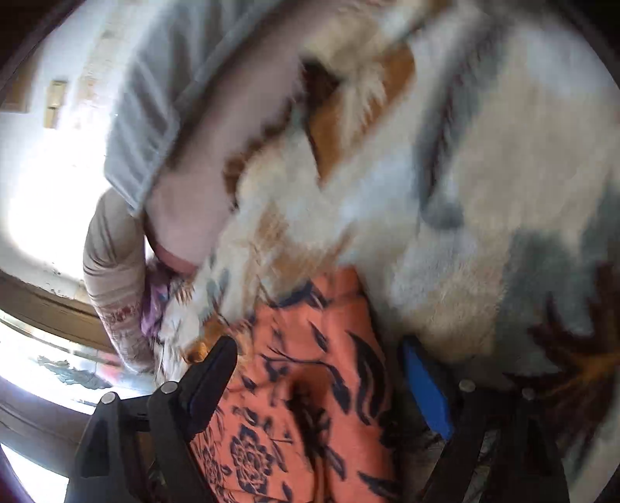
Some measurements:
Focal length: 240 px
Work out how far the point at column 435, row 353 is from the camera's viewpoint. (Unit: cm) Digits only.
8.4

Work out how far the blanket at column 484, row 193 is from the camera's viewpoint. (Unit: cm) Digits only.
7.9

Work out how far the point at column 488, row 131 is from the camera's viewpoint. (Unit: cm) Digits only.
7.8

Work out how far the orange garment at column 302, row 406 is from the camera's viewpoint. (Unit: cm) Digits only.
11.8

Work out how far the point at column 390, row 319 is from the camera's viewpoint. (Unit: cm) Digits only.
10.7

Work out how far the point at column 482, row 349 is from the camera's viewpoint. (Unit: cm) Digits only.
6.9

